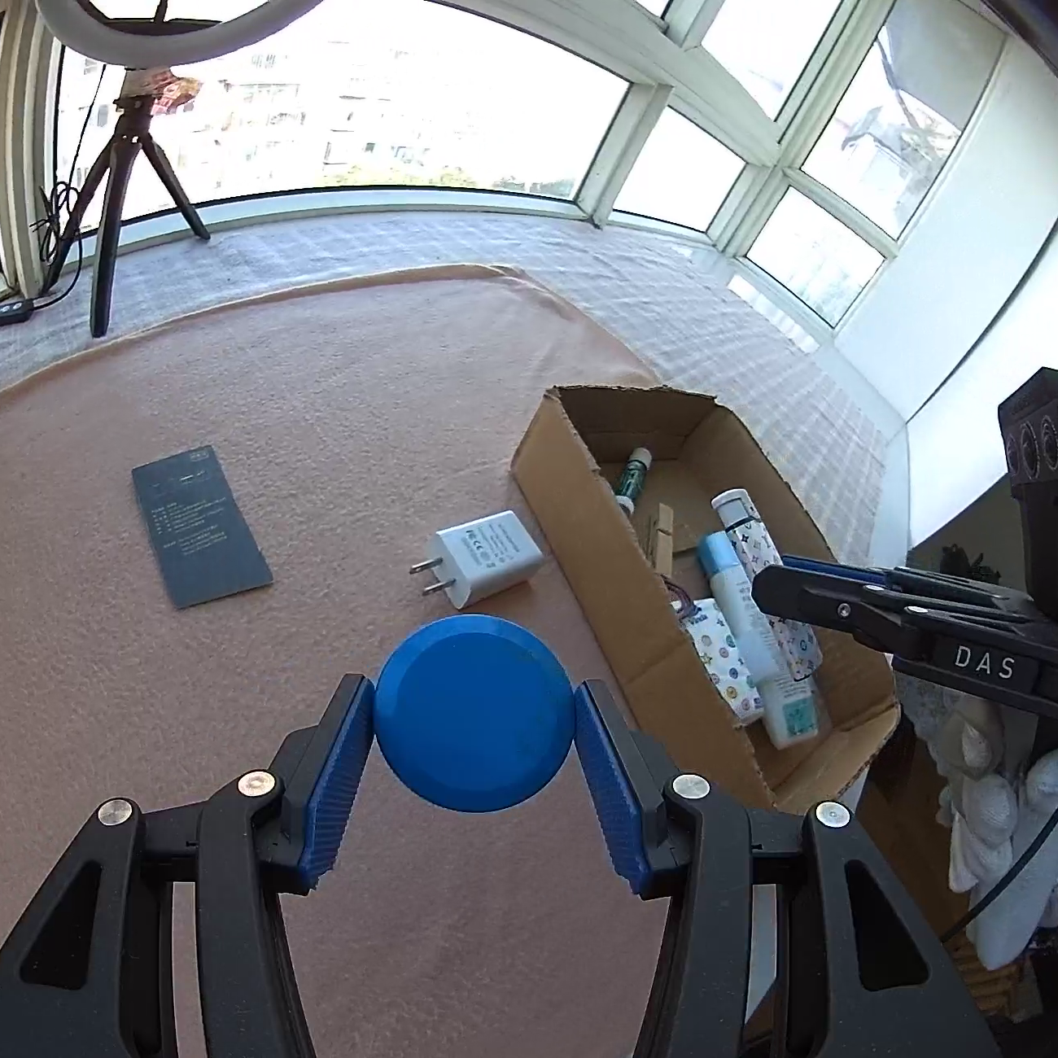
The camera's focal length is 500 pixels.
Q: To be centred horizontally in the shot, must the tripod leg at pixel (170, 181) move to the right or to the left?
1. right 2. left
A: 1. right
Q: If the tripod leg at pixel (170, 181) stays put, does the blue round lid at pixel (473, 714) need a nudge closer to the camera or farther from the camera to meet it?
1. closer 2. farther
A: 2. farther
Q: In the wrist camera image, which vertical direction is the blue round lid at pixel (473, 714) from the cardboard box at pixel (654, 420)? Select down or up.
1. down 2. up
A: 1. down
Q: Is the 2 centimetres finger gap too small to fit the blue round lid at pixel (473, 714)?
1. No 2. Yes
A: 2. Yes
